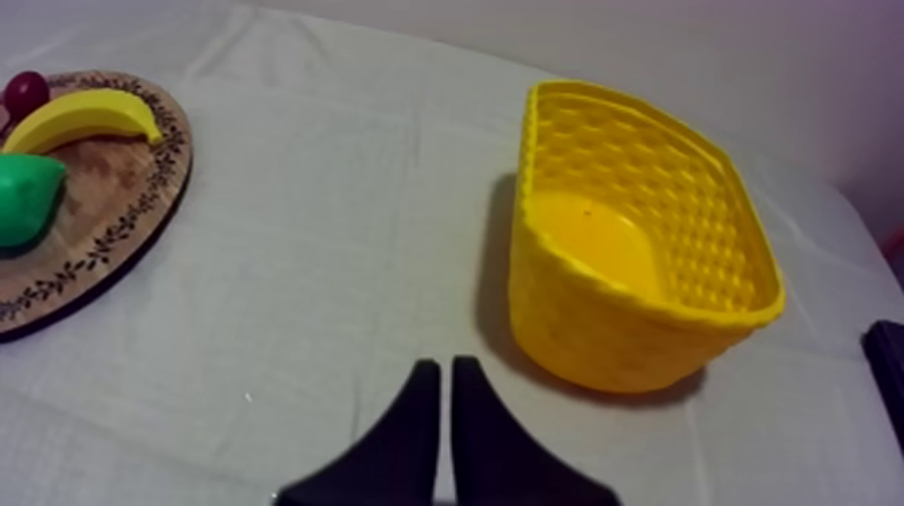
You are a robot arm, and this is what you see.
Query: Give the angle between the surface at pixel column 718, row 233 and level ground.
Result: 80 deg.
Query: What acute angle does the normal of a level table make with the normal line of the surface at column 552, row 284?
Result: 77 deg.
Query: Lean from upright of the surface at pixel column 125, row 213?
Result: 81 deg.
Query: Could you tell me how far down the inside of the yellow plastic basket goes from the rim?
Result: 0.100 m.
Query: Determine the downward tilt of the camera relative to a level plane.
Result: 45 deg.
